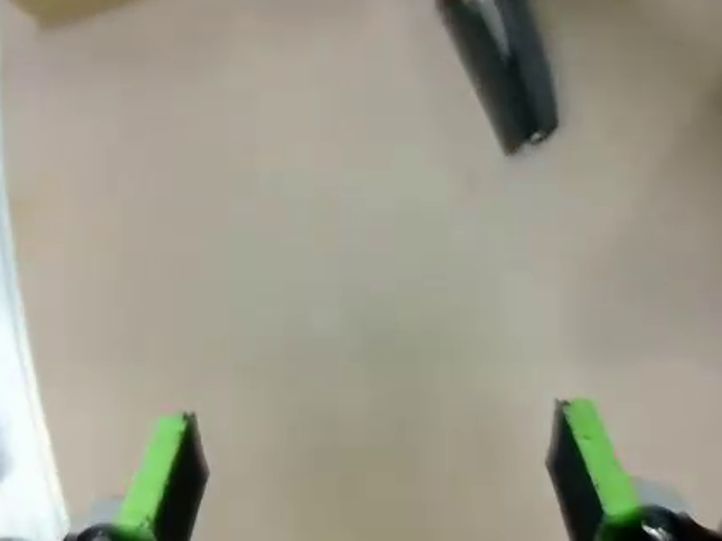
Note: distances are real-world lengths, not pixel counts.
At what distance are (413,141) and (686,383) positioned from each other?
0.812 ft

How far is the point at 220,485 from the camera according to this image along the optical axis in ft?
1.302

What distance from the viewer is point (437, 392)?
1.291 feet

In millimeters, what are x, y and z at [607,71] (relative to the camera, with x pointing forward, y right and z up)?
(402, 173, 138)

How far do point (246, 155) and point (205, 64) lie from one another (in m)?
0.076

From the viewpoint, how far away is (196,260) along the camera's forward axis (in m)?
0.409

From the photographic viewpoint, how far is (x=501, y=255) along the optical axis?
0.397 metres

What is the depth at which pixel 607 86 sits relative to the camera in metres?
0.401

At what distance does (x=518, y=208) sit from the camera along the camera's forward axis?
39.9 cm

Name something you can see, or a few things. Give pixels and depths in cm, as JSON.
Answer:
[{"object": "black stapler", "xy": [499, 59], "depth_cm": 38.2}]

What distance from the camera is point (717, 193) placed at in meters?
0.391

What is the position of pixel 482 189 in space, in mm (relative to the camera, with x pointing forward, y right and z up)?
(401, 79, 52)

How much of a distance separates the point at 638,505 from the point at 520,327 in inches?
12.04

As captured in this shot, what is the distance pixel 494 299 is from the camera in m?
0.396

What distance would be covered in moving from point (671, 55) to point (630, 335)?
20.4 cm
